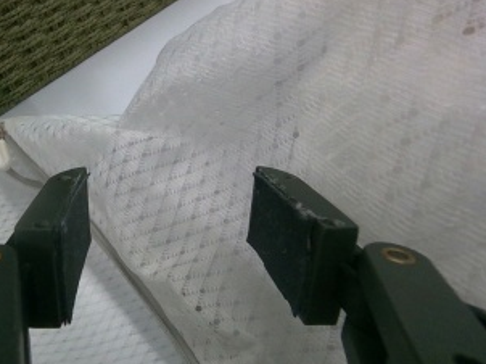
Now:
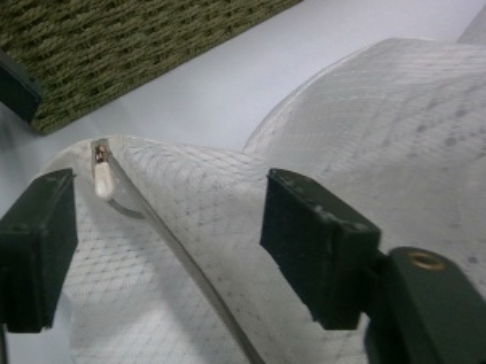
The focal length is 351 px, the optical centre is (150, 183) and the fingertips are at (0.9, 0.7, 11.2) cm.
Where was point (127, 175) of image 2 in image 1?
[19, 146]
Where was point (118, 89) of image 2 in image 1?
[29, 86]
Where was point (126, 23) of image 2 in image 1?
[24, 25]
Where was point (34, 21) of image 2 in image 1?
out of view
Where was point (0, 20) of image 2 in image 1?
out of view
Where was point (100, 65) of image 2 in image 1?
[7, 65]
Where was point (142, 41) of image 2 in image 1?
[43, 40]
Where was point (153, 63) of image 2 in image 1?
[59, 60]
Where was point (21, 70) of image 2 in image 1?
out of view
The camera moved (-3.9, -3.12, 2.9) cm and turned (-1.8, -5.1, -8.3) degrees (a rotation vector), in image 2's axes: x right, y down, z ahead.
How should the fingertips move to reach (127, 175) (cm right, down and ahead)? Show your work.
Same point in image 1: (19, 146)
Lens distortion: small
With the camera's turn undone = (19, 146) rotated by (1.8, 5.1, 8.3) degrees = (60, 120)
Parallax in x = 60 - 127 = -67 px
Pixels from centre = 60 - 150 = -90 px
Depth = (focal length * move right - pixels from centre * move ahead) / parallax = (351 * (-3.9) - (-90) * 2.9) / (-67) = (-1368.9 - (-261)) / (-67) = -1107.9 / (-67) = 16.5 cm
Right of the camera = (x - centre x) * depth / focal length = (127 - 150) * 16.5 / 351 = -1.1 cm
Down from the camera = (y - centre y) * depth / focal length = (175 - 183) * 16.5 / 351 = -0.4 cm
From the fingertips = (right, down, depth) - fingertips = (-1.1, -0.4, 16.5) - (0.9, 0.7, 11.2) = (-2.0, -1.1, 5.3) cm
Would the fingertips close on that exact spot? no
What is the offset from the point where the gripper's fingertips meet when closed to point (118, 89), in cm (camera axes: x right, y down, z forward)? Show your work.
Same point in image 1: (29, 86)
Lens distortion: small
With the camera's turn undone = (29, 86) rotated by (1.8, 5.1, 8.3) degrees = (78, 63)
Parallax in x = 78 - 118 = -40 px
Pixels from centre = 78 - 150 = -72 px
Depth = (focal length * move right - pixels from centre * move ahead) / parallax = (351 * (-3.9) - (-72) * 2.9) / (-40) = (-1368.9 - (-208.8)) / (-40) = -1160.1 / (-40) = 29.0 cm
Right of the camera = (x - centre x) * depth / focal length = (118 - 150) * 29.0 / 351 = -2.6 cm
Down from the camera = (y - centre y) * depth / focal length = (89 - 183) * 29.0 / 351 = -7.8 cm
From the fingertips = (right, down, depth) - fingertips = (-2.6, -7.8, 29.0) - (0.9, 0.7, 11.2) = (-3.5, -8.5, 17.8) cm
Would the fingertips close on that exact spot? no
